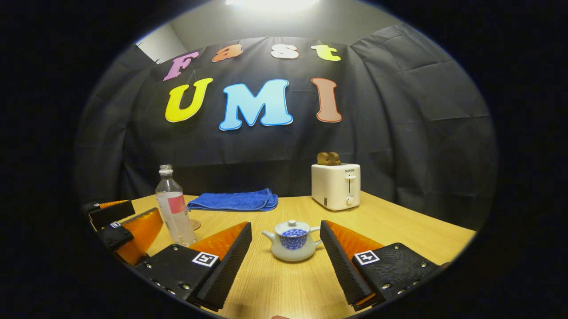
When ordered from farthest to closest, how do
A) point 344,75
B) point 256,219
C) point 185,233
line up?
point 344,75 → point 256,219 → point 185,233

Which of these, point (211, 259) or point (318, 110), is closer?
point (211, 259)

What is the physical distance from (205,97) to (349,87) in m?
0.84

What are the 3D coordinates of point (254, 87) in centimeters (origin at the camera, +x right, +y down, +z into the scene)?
(-15.7, -45.2, 64.2)

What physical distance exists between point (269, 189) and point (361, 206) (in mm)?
390

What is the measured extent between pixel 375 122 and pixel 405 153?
0.862 ft

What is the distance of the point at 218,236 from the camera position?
10.5 centimetres

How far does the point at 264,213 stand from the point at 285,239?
0.27 metres

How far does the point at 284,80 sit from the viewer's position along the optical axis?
25.87 inches

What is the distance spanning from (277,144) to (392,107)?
26.60 inches

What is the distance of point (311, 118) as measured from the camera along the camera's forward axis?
660 millimetres

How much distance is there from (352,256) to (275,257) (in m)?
0.20

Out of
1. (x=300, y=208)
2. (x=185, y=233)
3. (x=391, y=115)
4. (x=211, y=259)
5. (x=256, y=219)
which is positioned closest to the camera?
(x=211, y=259)

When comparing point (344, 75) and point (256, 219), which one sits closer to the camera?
point (256, 219)

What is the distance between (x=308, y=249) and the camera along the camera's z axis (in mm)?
195

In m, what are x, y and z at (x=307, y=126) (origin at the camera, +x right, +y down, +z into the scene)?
(0.112, -0.200, 0.653)

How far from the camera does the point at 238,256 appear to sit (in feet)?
0.30

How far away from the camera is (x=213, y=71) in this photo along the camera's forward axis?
0.63 metres

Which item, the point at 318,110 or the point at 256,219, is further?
the point at 318,110

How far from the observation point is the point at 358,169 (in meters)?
0.41

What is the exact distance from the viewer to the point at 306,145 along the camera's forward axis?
658mm

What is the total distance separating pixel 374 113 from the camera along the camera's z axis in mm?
639

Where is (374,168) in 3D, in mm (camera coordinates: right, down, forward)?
(476, 34, 641)
